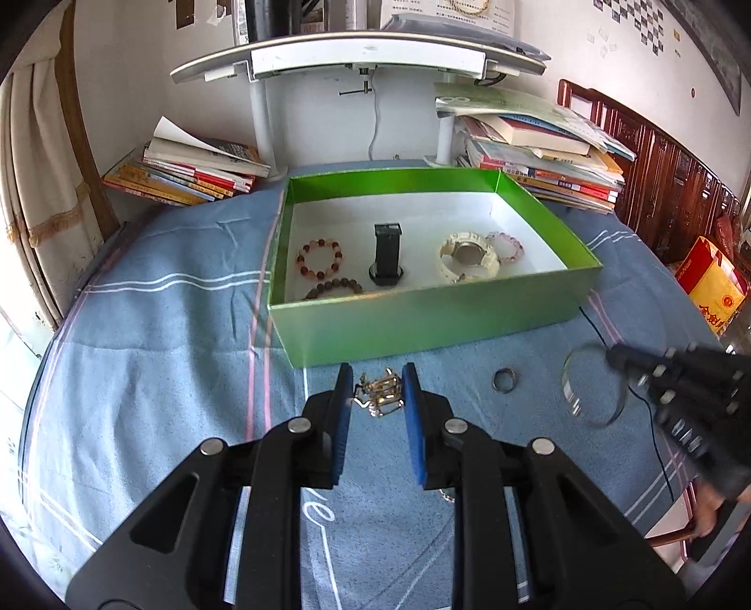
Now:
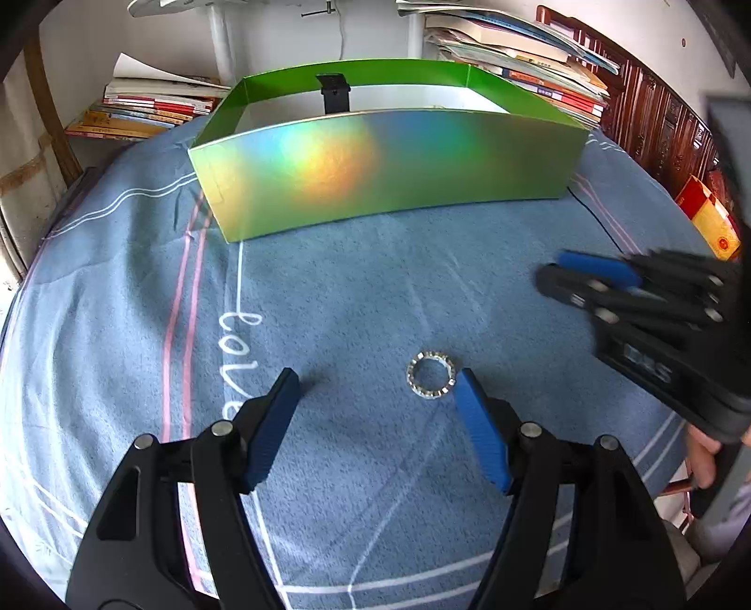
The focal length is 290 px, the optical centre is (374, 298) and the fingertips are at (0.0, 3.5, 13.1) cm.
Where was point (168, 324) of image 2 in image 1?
[246, 436]
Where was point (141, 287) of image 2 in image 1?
[212, 396]
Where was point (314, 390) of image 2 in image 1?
[373, 496]
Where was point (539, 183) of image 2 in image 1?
[552, 311]
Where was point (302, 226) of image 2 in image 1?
[358, 360]
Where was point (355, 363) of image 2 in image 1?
[402, 477]
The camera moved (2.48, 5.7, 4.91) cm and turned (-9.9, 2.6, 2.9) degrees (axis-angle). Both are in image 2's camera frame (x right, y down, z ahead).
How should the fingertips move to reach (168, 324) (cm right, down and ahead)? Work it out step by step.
Match in image 1: (246, 436)
Lens distortion: too large to triangulate
Depth ≈ 13.9 cm
Right of the camera ≈ -12.3 cm
Down from the camera ≈ 1.6 cm
From the fingertips = (right, down, depth) − fingertips = (-12.3, 1.6, 13.9) − (0.0, 3.5, 13.1) = (-12.3, -1.9, 0.8) cm
Would closing now pinch that exact spot? no
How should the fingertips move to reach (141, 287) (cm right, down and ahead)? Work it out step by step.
Match in image 1: (212, 396)
Lens distortion: too large to triangulate
Depth ≈ 15.3 cm
Right of the camera ≈ -16.3 cm
Down from the camera ≈ -0.7 cm
From the fingertips = (right, down, depth) − fingertips = (-16.3, -0.7, 15.3) − (0.0, 3.5, 13.1) = (-16.3, -4.2, 2.2) cm
Would closing now pinch that exact spot? no
